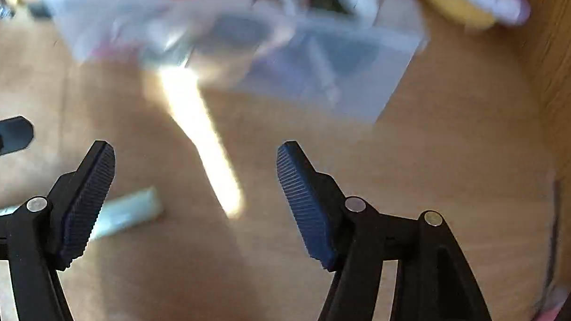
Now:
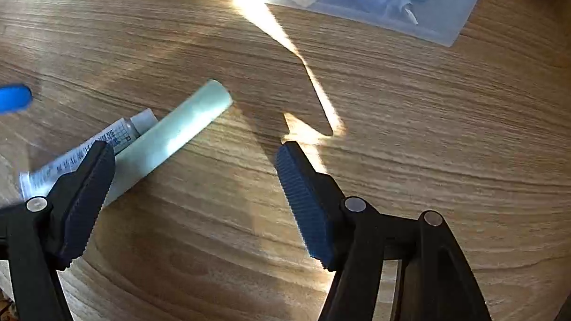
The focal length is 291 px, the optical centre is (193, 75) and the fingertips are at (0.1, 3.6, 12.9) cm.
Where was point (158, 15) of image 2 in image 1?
[100, 86]
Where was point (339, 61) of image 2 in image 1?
[253, 141]
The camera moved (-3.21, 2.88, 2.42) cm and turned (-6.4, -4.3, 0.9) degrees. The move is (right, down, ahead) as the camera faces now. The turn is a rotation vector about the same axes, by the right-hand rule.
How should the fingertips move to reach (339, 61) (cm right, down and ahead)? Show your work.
In image 1: (253, 141)
Lens distortion: too large to triangulate
Depth by eye ~ 14.9 cm
Right of the camera ~ 8.2 cm
Down from the camera ~ -0.8 cm
From the fingertips = (right, down, depth) - fingertips = (8.2, -0.8, 14.9) - (0.1, 3.6, 12.9) = (8.1, -4.4, 2.0) cm
Would the fingertips close on that exact spot? no
